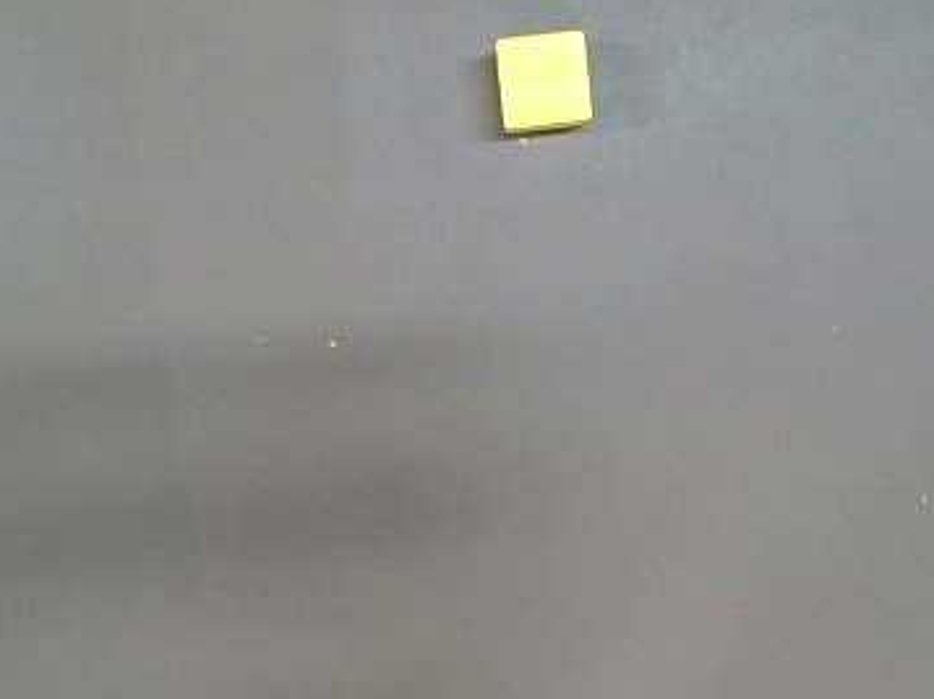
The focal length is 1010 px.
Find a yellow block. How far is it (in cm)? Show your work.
Location: (541, 66)
Edges: (539, 33), (549, 129)
Size in pixels = sqrt((549 - 539)^2 + (129 - 33)^2) = 97 px
Real size: about 5.2 cm
Distance from the camera = focal length * real size / size in pixels = 1010 * 5.2 / 97 = 54.1 cm
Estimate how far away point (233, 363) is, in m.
0.639
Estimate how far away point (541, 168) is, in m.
0.615
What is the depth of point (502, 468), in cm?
64.9
